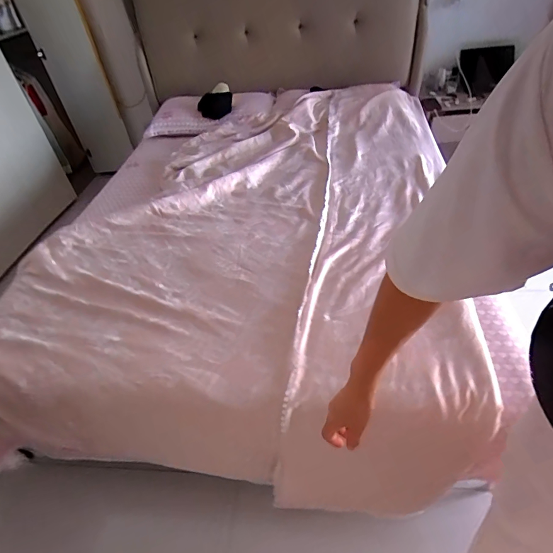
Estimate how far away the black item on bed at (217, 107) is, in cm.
141.6
